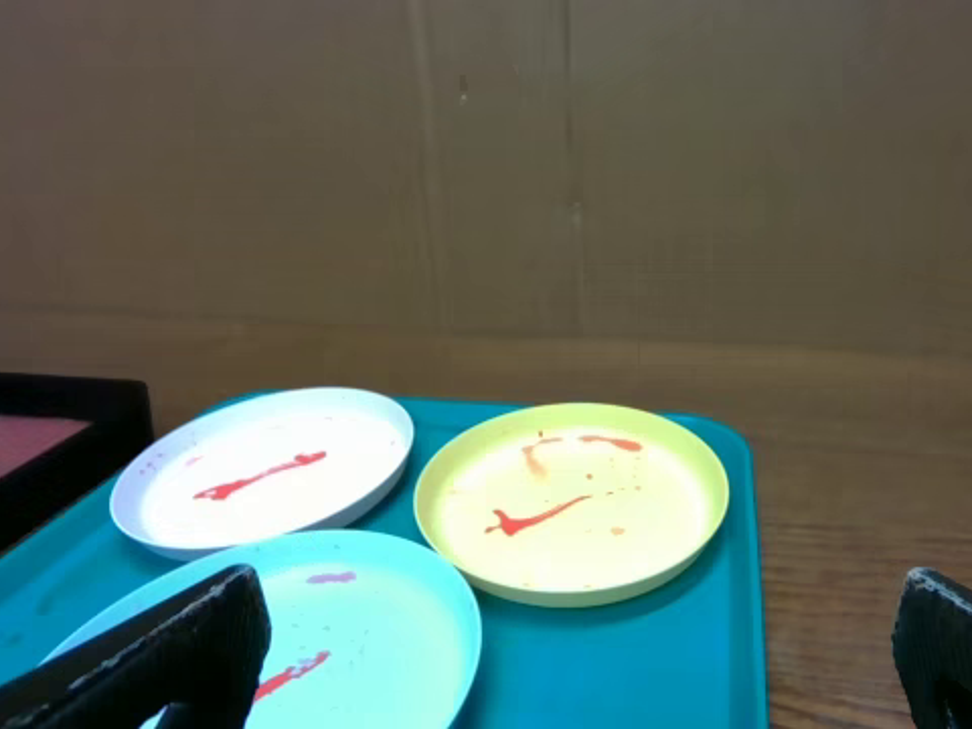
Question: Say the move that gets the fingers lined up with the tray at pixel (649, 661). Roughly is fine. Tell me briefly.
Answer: 0.03 m to the right and 0.18 m down.

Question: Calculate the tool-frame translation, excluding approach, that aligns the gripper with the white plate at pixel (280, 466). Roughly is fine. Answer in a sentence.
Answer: Aligning the claw with the white plate at pixel (280, 466) in the gripper frame takes 0.21 m to the left and 0.18 m down.

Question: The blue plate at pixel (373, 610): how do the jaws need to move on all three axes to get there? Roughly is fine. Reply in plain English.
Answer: 0.10 m to the left, 0.18 m down and 0.17 m forward, relative to the hand.

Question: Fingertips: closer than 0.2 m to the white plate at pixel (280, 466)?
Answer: nope

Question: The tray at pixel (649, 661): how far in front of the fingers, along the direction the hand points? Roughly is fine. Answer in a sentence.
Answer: That'd be 0.14 m.

